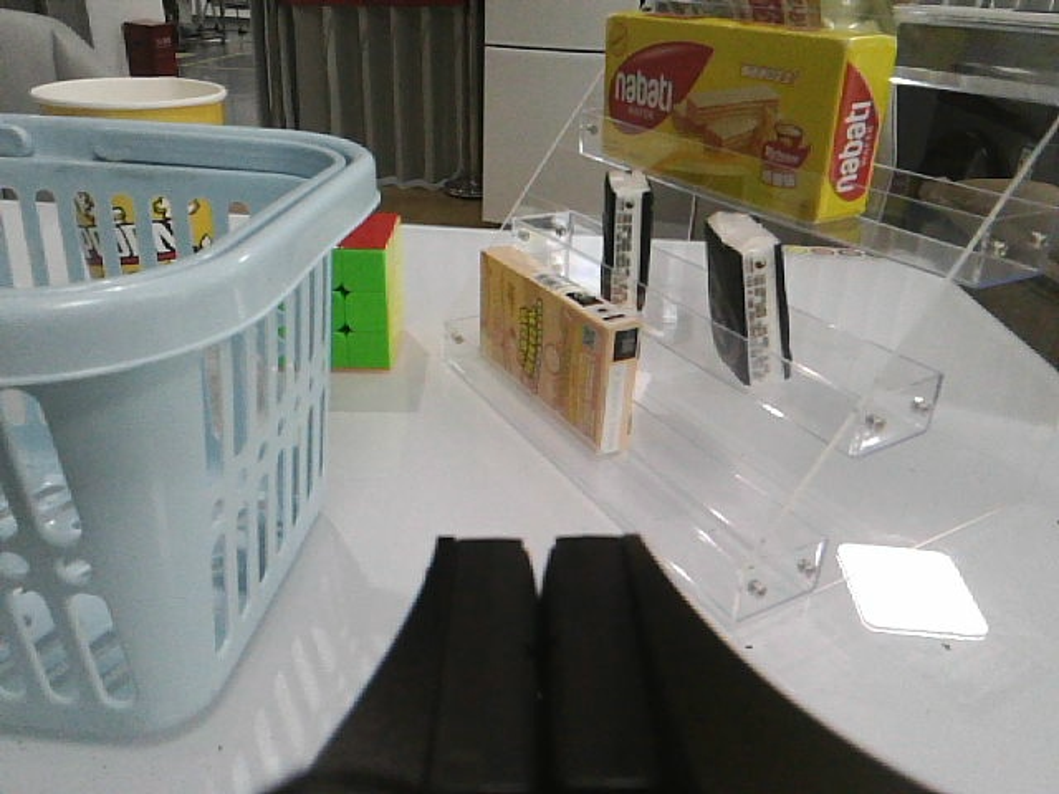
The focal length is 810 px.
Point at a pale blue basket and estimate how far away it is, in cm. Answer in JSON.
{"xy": [151, 316], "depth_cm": 20.0}
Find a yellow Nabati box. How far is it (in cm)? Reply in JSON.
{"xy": [745, 108], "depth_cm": 44.8}
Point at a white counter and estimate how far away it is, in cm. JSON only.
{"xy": [432, 480], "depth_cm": 46.1}
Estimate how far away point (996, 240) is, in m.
0.365
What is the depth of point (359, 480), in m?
0.458
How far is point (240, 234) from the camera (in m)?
0.244
